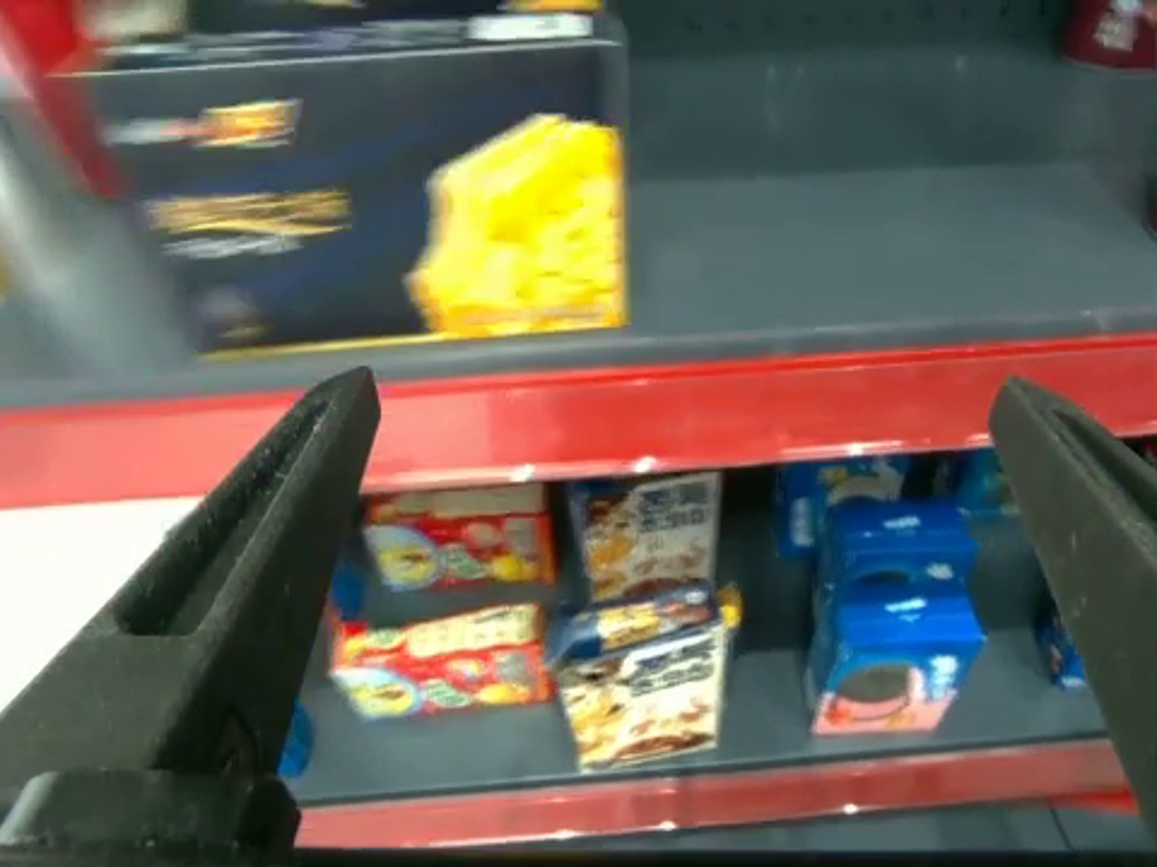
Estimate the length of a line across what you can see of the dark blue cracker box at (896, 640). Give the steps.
Actual span ≈ 17.2 cm
Opposite edges: (892, 730), (904, 504)
Apparent span = √((904 - 892)² + (730 - 504)²) = 226 px
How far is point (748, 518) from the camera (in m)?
0.738
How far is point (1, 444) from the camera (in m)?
0.289
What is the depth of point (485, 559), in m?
0.683
